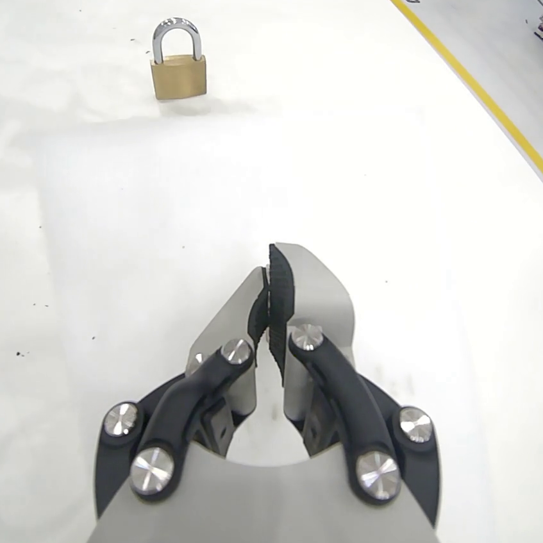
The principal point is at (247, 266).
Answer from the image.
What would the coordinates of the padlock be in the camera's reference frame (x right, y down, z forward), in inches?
(-2.4, -6.1, 10.0)
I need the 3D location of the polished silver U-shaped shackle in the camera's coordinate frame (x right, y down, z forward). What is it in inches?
(-2.3, -7.2, 9.1)
